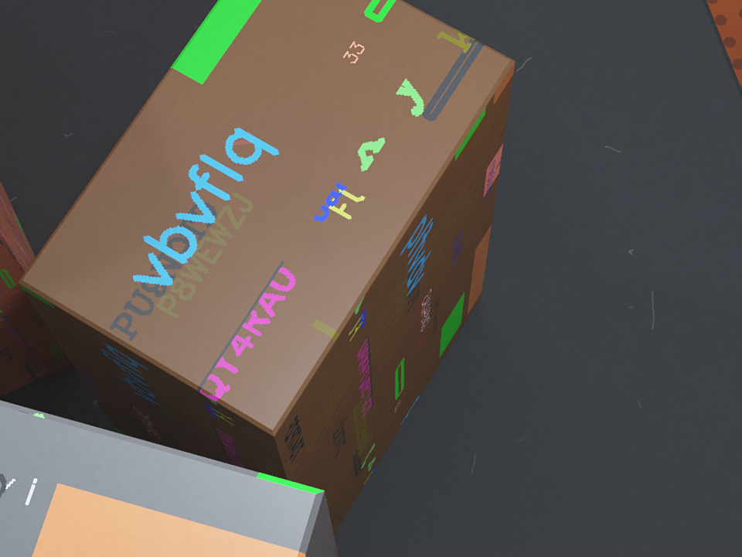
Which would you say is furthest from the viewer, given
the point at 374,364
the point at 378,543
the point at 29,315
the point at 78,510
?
the point at 378,543

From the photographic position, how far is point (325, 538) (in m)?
0.218

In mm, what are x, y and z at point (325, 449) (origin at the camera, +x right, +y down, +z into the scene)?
(-11, 40, 392)

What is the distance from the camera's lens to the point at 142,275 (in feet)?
1.111

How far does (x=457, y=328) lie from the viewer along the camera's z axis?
1.614ft

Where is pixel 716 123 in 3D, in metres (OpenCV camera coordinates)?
(0.107, -0.048, 0.522)

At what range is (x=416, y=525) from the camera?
0.484 m

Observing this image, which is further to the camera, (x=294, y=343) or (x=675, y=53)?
(x=675, y=53)

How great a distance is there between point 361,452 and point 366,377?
60 mm

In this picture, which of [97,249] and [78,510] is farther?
[97,249]

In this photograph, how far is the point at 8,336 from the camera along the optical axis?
0.459 m

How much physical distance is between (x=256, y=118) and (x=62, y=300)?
55mm

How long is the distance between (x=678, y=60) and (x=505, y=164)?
0.065 m

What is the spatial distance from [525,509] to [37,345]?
0.147m

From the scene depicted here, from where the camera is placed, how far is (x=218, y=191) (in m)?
0.344

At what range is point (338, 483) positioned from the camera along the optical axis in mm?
439

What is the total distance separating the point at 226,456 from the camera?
0.386 metres

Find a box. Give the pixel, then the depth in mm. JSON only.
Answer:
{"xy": [285, 237], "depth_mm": 341}
